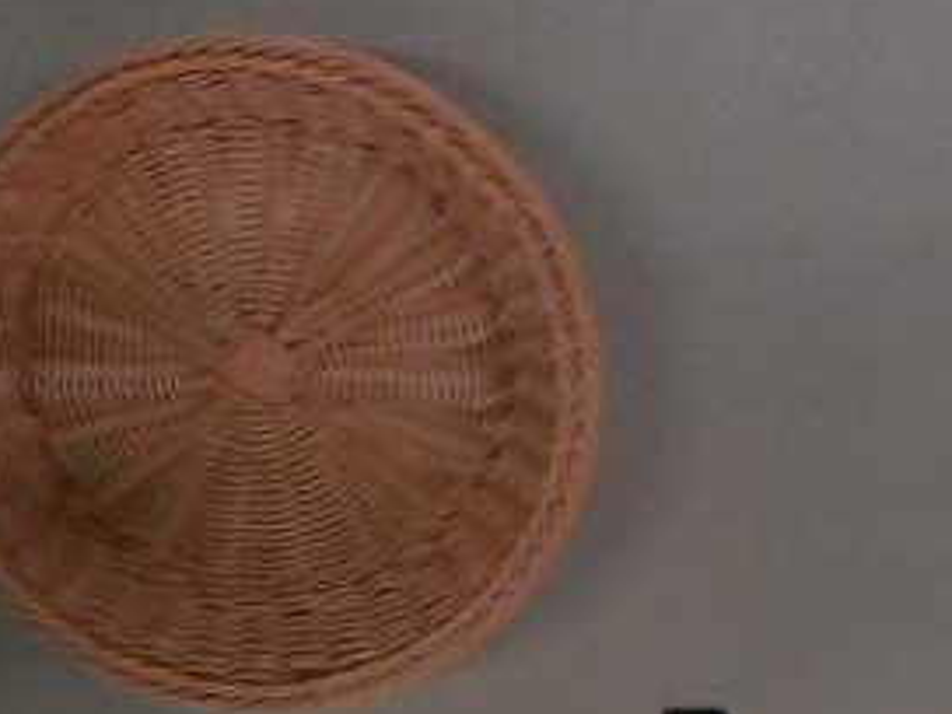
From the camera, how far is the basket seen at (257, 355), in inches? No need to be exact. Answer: About 24in.
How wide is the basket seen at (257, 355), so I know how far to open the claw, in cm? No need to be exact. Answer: About 30cm.
